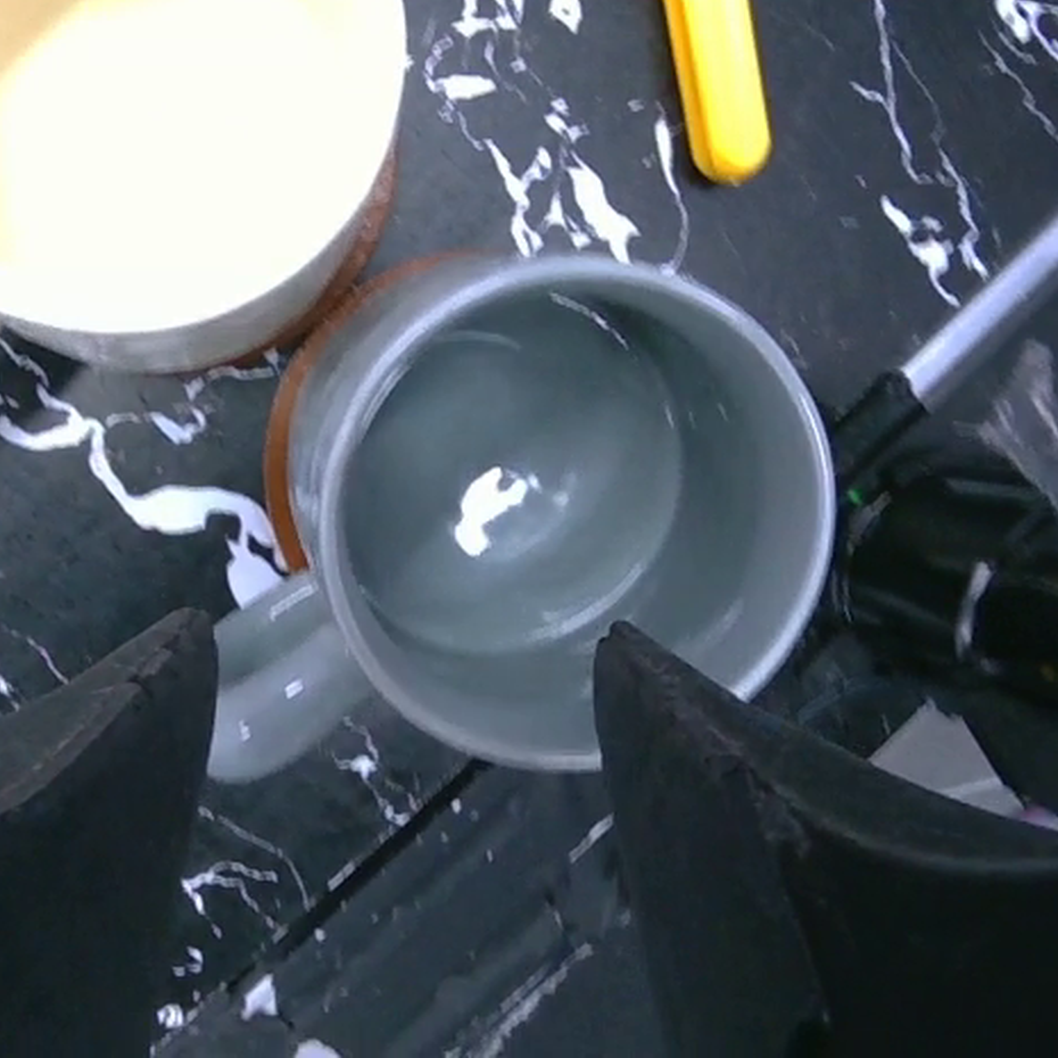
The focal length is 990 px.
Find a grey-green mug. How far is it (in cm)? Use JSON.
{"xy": [551, 449], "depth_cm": 25.1}
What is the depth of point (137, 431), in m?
0.248
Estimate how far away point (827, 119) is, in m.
0.263
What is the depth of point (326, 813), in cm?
27.2
